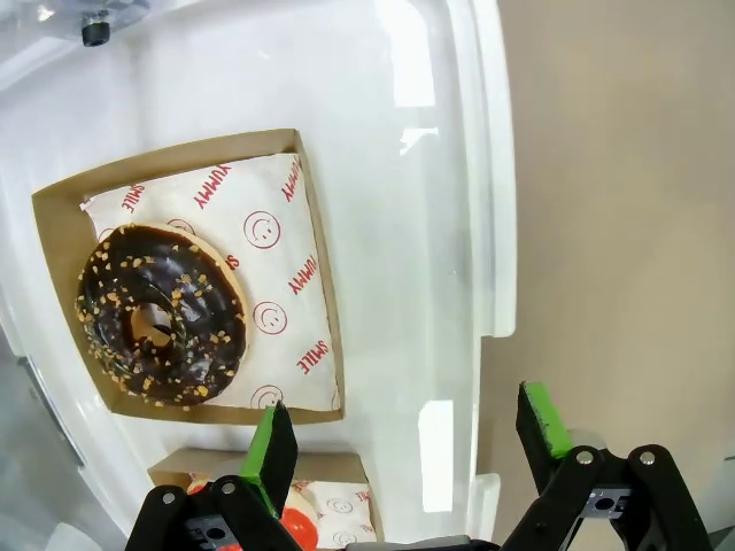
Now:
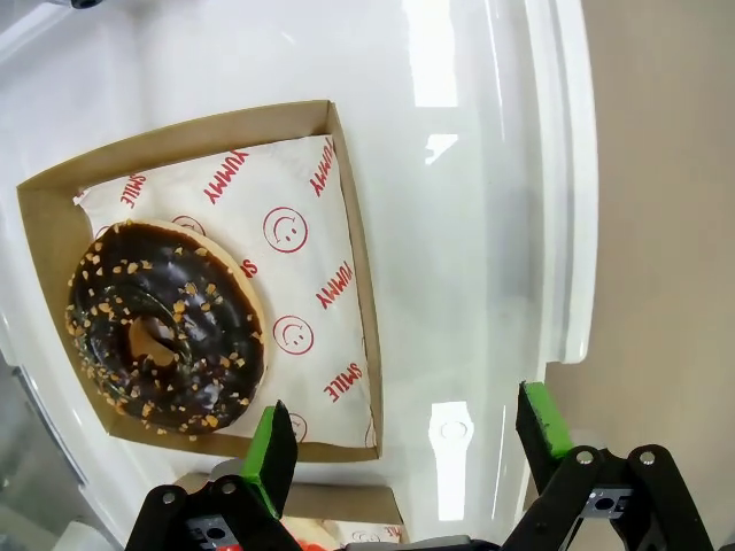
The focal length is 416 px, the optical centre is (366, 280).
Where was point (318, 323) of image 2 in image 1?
[290, 307]
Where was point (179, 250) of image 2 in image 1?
[176, 247]
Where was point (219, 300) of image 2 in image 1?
[209, 288]
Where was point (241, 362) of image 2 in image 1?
[227, 338]
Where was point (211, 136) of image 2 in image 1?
[201, 153]
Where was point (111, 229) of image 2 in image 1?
[117, 230]
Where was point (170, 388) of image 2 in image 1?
[168, 363]
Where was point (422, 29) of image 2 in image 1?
[371, 63]
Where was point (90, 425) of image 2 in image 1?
[89, 408]
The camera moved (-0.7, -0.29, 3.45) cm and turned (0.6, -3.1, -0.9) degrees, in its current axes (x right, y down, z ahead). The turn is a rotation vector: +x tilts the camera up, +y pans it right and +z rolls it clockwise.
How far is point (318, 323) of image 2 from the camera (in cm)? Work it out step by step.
Match in image 1: (290, 307)
Lens distortion: small
With the camera's turn undone = (290, 307) rotated by (-0.6, 3.1, 0.9) degrees = (313, 310)
Shift in y = 310 - 323 = -13 px
Pixels from centre = 310 - 280 = 30 px
Depth = (focal length * move down - pixels from centre * move ahead) / shift = (416 * (-0.29) - 30 * 3.45) / (-13) = (-120.64 - 103.5) / (-13) = -224.14 / (-13) = 17.2 cm
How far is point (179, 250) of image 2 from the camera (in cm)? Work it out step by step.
Match in image 1: (176, 247)
Lens distortion: too large to triangulate
Depth by eye ≈ 13.9 cm
